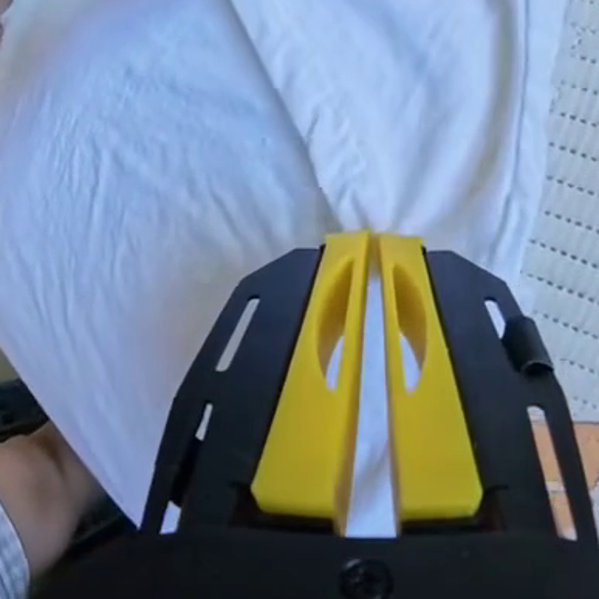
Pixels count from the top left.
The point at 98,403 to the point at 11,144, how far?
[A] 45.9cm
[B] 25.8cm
B
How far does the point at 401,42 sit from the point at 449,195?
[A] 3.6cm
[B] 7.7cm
B
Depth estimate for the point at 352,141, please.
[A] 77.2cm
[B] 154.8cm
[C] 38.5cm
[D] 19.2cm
D
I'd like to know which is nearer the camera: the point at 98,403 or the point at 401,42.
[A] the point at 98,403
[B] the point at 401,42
B
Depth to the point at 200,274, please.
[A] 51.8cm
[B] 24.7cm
B
